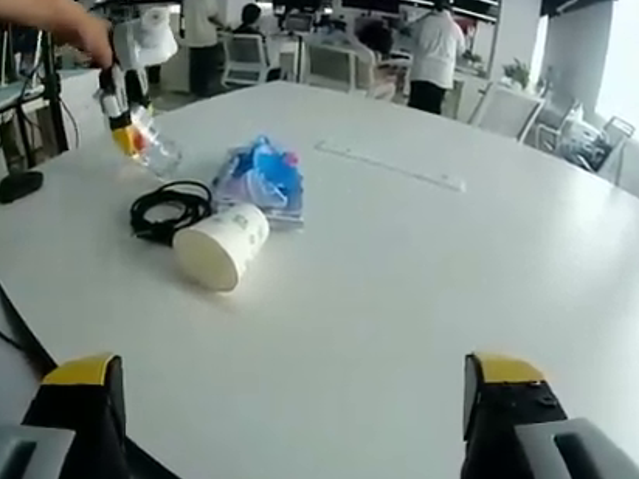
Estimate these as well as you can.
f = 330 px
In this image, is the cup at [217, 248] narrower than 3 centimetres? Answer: No
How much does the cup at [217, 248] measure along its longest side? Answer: About 10 centimetres
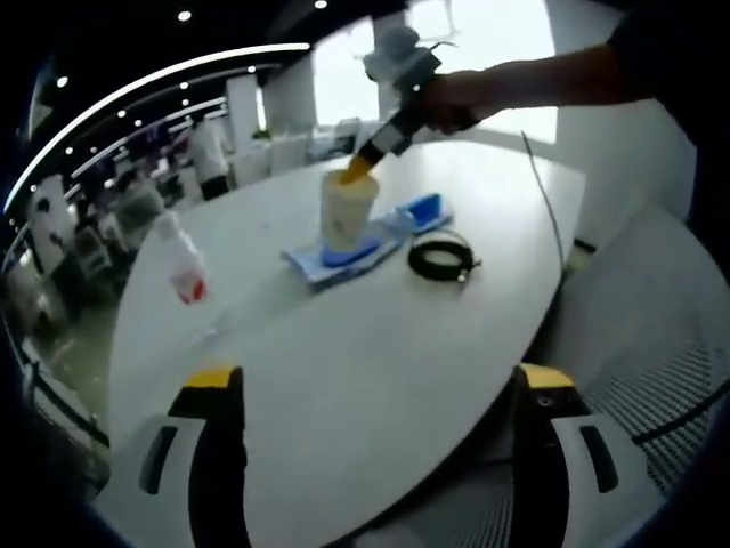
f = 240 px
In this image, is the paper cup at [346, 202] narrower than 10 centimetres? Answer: Yes
